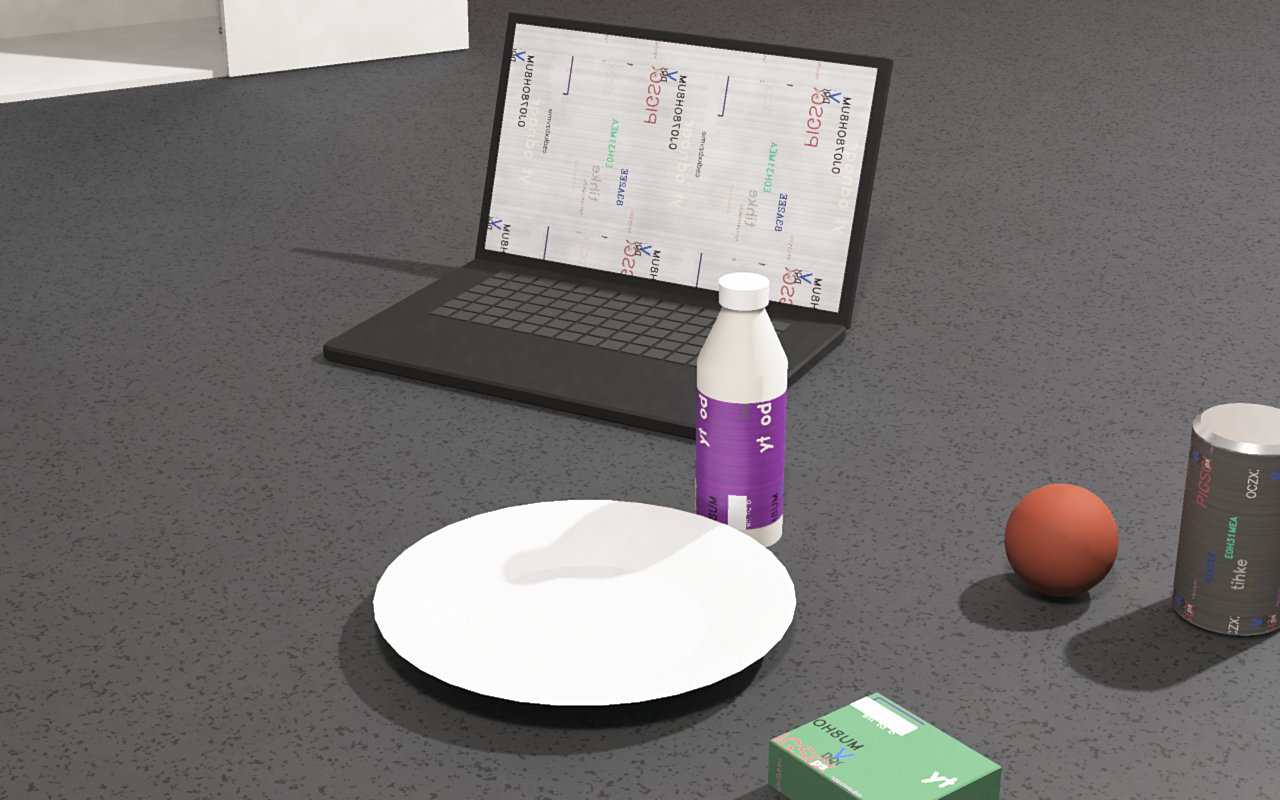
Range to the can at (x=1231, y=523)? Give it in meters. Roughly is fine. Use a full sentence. From the viewpoint of this photo, the can at (x=1231, y=523) is 1.1 metres away.
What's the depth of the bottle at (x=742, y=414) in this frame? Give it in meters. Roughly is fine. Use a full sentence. The bottle at (x=742, y=414) has a depth from the camera of 1.2 metres.
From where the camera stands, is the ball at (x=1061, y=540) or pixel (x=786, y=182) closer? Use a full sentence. Of the ball at (x=1061, y=540) and pixel (x=786, y=182), the one in front from the camera's view is the ball at (x=1061, y=540).
